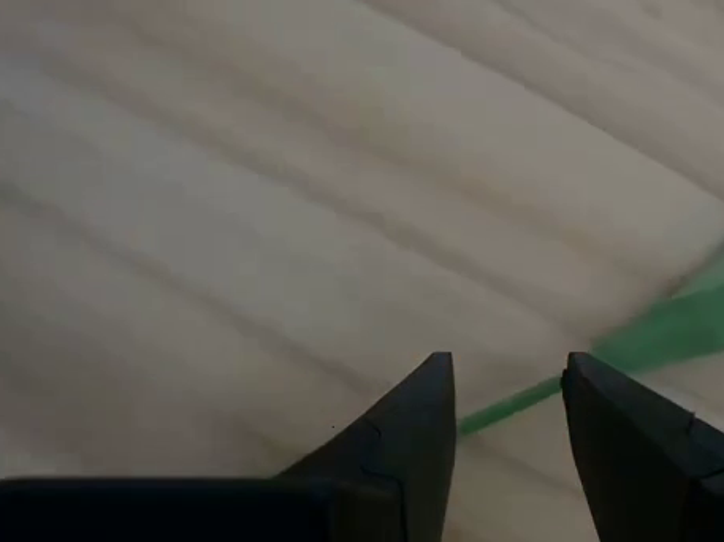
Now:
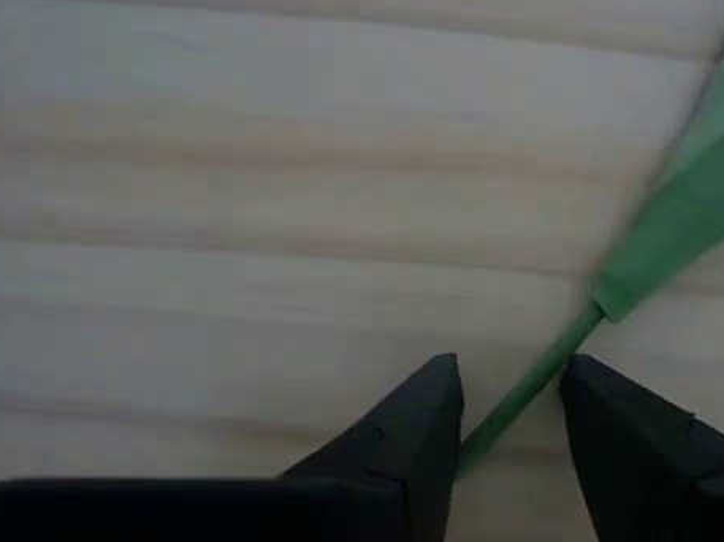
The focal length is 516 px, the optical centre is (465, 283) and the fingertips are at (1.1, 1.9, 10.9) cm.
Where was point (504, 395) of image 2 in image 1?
[501, 398]
